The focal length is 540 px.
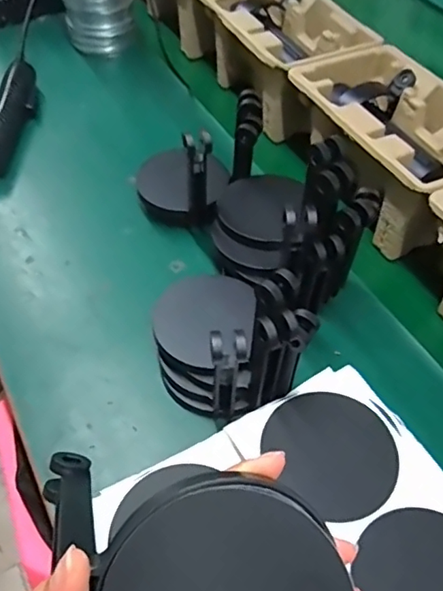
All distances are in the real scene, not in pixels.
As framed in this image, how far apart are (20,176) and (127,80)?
0.243 metres

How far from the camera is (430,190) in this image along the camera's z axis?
1.584ft

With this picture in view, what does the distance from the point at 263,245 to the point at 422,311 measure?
7.21 inches

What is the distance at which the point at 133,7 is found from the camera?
0.765 metres

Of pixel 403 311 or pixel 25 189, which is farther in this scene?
pixel 25 189

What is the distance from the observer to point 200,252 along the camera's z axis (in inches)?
22.00

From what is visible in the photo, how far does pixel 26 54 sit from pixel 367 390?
2.119 ft

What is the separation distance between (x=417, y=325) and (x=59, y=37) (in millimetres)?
658

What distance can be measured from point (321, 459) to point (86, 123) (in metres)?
0.524

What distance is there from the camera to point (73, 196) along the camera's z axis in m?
0.607

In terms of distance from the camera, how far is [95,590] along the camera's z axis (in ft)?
0.643

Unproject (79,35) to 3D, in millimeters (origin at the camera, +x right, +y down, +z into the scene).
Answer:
(-200, -365, 776)

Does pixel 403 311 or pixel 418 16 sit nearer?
pixel 403 311

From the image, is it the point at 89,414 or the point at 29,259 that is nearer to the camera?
the point at 89,414

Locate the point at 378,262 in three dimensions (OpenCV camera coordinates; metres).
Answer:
(0.168, -0.035, 0.581)

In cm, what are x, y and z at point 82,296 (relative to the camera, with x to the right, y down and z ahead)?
(-13.6, 0.1, 52.7)

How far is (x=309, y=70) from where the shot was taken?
23.67 inches

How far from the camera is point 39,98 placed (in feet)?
2.310

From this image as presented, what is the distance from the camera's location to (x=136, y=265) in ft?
1.797

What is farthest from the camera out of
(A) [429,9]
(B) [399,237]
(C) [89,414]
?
(A) [429,9]

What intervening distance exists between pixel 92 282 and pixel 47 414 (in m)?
0.145

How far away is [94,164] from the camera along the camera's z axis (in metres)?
0.646

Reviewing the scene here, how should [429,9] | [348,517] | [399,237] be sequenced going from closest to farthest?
[348,517] → [399,237] → [429,9]
